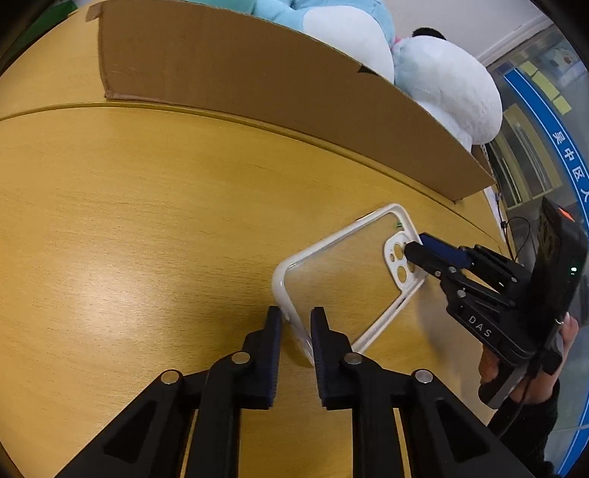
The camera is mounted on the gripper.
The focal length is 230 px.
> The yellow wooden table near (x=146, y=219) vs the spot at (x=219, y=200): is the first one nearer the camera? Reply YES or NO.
YES
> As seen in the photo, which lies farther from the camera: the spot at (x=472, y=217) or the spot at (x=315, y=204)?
the spot at (x=472, y=217)
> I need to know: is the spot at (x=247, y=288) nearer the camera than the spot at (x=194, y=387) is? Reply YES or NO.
NO
